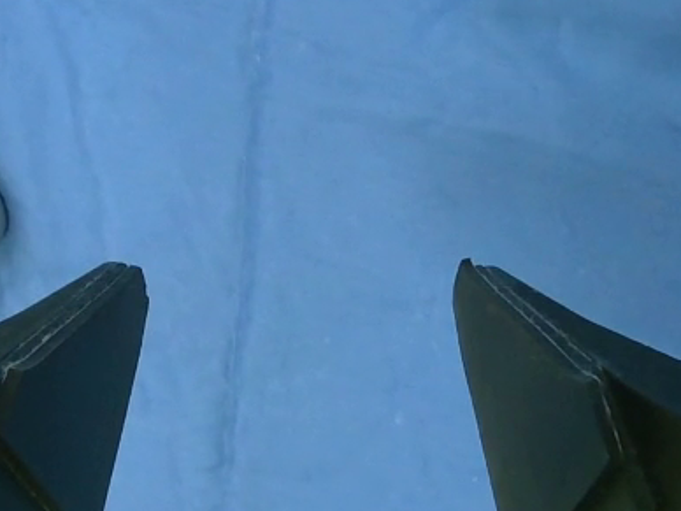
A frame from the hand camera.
**Lateral offset, tool tip to the cloth seen at (444,25)? (Unit: m)**
right 0.051

**If the end effector travels 0.15 m straight along where it's pointed, does it stop short of the cloth seen at (444,25)?**
No

